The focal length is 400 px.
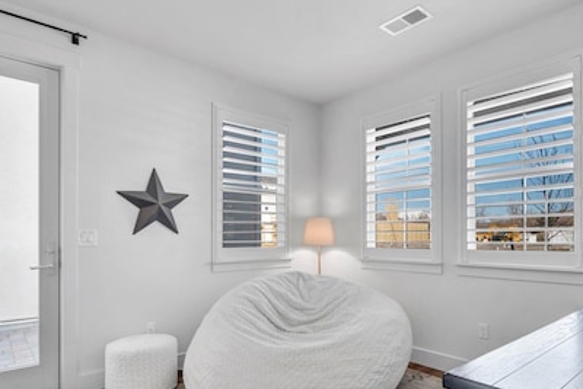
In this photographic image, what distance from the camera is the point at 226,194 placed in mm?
3852

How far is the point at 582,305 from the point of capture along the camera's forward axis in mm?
2479

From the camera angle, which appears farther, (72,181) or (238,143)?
(238,143)

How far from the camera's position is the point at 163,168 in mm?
3462

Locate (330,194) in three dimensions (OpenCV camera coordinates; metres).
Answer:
(0.44, 0.02, 4.49)

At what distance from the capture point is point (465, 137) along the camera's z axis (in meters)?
3.24

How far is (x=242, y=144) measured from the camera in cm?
402

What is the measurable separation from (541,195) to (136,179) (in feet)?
10.0

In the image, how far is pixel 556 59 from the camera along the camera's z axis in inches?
109

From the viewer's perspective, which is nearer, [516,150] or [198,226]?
[516,150]

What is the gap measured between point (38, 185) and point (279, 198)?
6.92 ft

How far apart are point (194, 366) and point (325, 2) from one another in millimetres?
2529

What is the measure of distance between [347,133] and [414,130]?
0.85 meters

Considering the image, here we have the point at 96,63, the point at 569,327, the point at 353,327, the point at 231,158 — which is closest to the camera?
the point at 569,327

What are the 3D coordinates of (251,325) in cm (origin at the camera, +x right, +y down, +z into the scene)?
(-27, 90, 266)

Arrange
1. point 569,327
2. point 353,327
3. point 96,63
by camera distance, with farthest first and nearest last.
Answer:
point 96,63
point 353,327
point 569,327

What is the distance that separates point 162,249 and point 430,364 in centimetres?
250

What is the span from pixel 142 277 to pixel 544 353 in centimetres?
291

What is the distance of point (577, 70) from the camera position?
2658 mm

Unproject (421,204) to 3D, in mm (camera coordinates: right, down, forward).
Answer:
(1181, 101, 3546)

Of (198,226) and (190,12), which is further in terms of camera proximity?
(198,226)

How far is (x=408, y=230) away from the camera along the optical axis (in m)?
3.62

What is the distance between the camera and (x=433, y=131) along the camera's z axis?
11.5 feet
